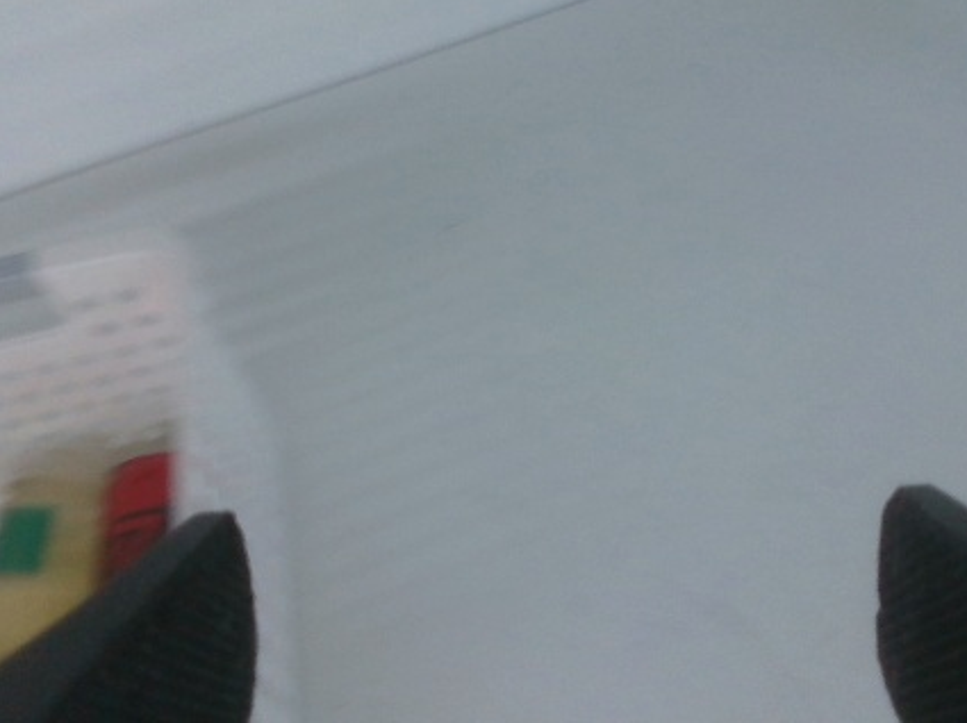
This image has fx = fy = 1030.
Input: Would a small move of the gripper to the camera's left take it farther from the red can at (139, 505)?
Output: No.
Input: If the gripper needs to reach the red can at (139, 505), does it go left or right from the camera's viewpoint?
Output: Left.
